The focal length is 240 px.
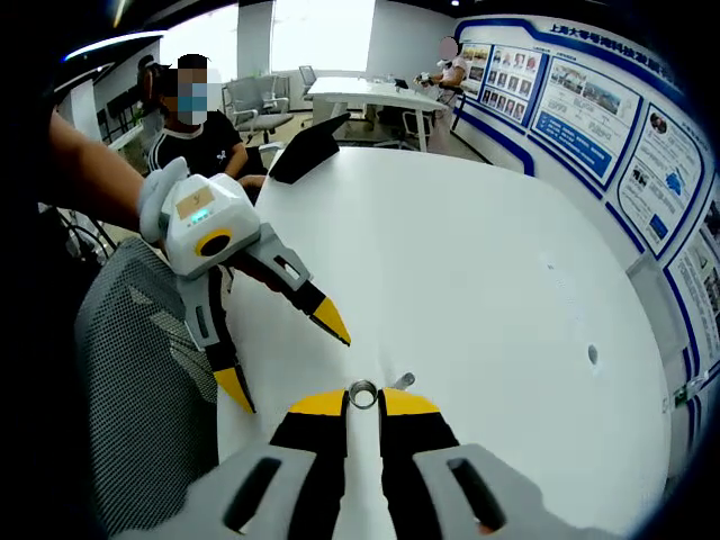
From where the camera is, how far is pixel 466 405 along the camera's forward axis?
0.753 feet

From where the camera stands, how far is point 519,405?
22.7cm

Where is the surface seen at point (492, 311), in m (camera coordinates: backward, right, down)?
(-0.315, 0.190, 0.050)

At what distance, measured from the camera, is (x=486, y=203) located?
0.511 metres

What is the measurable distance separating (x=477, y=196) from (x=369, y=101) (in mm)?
1599

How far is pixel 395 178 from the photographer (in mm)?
519

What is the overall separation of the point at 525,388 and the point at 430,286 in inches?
8.13

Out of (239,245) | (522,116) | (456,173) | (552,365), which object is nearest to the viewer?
(239,245)

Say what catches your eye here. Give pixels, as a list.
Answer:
- mesh-backed chair [118, 360]

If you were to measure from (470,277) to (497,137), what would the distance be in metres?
3.086

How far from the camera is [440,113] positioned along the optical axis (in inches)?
73.82

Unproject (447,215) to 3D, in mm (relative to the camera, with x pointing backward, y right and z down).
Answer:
(-448, 167, -125)

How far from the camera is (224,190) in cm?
12.9

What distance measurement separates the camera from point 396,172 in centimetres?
53.9

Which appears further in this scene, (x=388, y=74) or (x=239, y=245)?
(x=388, y=74)

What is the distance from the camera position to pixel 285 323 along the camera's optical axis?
27.4 cm

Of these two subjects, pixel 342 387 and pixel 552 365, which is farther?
pixel 552 365

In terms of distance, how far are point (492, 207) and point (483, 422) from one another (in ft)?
1.561
